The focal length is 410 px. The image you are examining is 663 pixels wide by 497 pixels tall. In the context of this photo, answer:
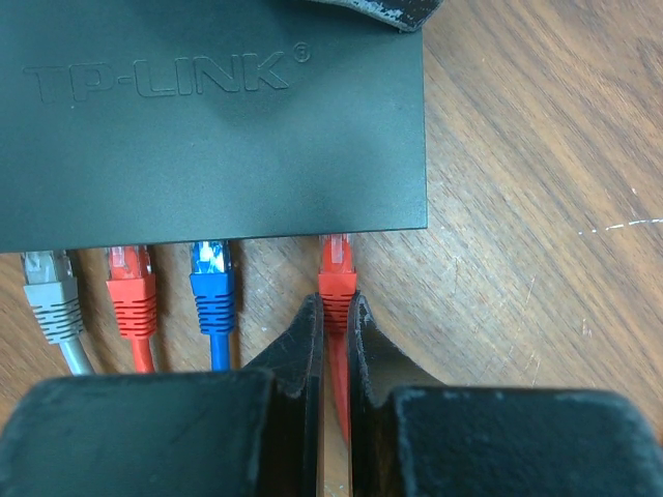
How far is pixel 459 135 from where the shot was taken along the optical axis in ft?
0.482

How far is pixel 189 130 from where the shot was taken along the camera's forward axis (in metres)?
0.120

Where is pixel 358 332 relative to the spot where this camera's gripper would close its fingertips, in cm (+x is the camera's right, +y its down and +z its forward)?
(0.6, 0.2, -4.6)

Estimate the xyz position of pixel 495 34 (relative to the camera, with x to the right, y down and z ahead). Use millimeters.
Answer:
(55, -78, 142)

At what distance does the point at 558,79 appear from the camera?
144mm

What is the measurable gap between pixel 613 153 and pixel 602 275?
0.151ft

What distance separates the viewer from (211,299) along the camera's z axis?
0.140 meters

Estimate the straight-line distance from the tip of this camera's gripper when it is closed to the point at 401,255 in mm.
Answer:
31

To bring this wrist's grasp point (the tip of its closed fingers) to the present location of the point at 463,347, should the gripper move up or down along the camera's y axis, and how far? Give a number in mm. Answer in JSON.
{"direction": "down", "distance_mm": 18}

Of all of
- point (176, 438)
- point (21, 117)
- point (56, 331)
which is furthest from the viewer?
point (56, 331)

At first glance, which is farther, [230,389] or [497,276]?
[497,276]

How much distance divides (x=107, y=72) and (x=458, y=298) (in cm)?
13.8

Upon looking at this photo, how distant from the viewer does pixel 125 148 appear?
120mm

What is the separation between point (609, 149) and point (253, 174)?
5.07 inches

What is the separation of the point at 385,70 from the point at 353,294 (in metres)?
0.071

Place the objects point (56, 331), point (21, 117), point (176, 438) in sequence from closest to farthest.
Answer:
point (176, 438) < point (21, 117) < point (56, 331)

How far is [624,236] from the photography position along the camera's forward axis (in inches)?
6.02

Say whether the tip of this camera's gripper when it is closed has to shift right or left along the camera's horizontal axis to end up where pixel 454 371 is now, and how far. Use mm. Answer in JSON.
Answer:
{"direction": "right", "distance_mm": 47}

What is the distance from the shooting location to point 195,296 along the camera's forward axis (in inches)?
5.60

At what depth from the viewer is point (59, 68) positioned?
11.6 cm

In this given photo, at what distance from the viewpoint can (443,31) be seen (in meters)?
0.142

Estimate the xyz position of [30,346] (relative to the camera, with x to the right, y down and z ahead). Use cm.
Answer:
(-12.1, 3.6, 15.7)

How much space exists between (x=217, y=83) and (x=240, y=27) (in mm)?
17

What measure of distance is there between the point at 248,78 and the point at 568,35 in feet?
0.372

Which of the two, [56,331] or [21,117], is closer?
[21,117]

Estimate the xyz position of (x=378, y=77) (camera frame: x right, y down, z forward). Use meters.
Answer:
(0.011, -0.051, 0.117)
